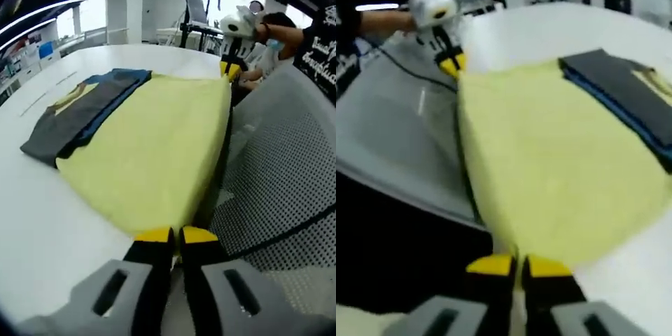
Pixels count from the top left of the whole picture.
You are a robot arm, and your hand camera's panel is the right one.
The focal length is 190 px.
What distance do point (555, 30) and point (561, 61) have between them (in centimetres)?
35.4

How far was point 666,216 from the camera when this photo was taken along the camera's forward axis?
0.430 ft

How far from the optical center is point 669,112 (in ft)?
0.644

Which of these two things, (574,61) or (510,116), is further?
(574,61)

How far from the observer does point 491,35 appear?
0.607 meters

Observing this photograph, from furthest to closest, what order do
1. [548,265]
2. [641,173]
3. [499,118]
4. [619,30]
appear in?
[619,30] > [499,118] > [641,173] > [548,265]

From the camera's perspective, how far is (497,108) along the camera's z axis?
27.0 centimetres

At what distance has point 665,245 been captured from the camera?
0.117 meters

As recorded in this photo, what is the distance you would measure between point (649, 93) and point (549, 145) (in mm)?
213

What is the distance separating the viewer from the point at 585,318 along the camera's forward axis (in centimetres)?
4.7

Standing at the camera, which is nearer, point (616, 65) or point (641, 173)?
point (641, 173)

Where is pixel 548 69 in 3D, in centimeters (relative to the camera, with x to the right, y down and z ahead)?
(8.6, -19.5, 33.0)

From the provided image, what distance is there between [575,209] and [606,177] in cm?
4.9

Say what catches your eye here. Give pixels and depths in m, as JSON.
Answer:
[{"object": "yellow garment", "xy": [562, 158], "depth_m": 0.199}]

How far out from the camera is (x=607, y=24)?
55.3 centimetres

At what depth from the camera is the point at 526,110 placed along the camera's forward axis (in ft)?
0.857

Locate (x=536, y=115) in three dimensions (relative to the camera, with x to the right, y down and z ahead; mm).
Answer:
(44, -73, 251)

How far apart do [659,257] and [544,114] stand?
0.223 m
